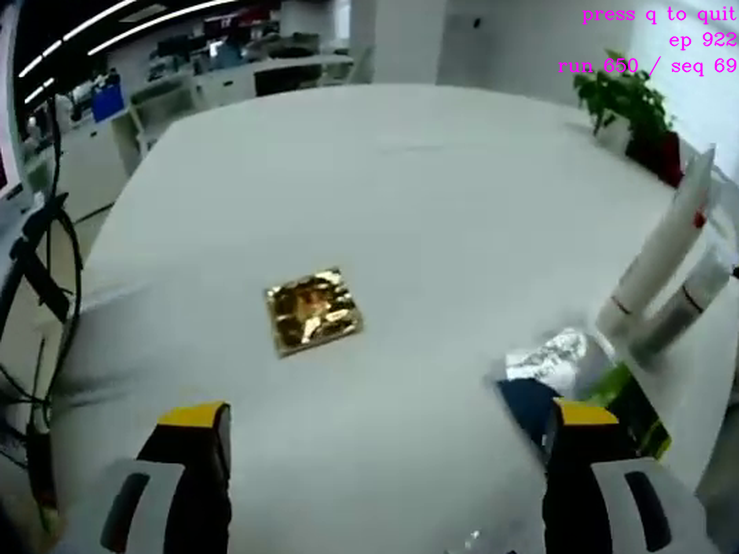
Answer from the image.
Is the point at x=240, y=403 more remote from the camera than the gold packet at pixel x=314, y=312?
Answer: No
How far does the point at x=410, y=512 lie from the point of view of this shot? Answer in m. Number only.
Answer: 0.119
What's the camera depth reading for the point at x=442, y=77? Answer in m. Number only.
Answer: 2.963
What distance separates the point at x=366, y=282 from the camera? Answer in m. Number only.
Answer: 0.234
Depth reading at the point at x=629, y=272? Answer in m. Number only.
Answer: 0.163
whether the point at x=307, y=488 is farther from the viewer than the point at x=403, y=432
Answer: No
